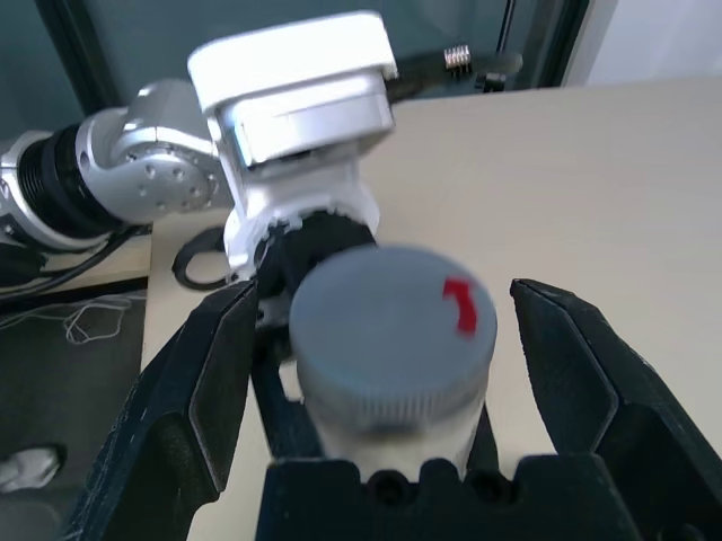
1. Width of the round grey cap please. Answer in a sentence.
The real-world width of the round grey cap is close to 4.8 cm.
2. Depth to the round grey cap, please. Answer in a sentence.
Seen from the camera, the round grey cap lies at a depth of 10.6 cm.
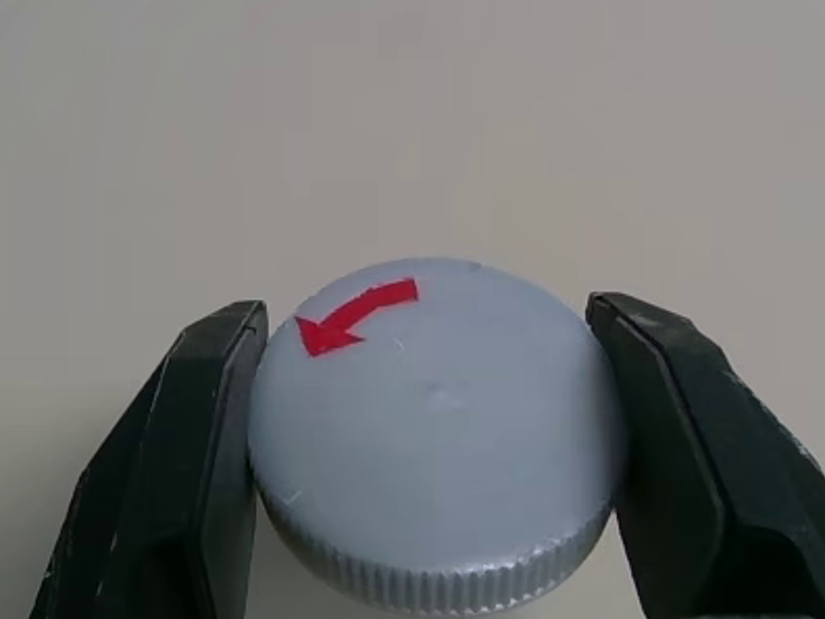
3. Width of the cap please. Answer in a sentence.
The real-world width of the cap is close to 4.7 cm.
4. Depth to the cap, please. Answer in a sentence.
Seen from the camera, the cap lies at a depth of 10.0 cm.
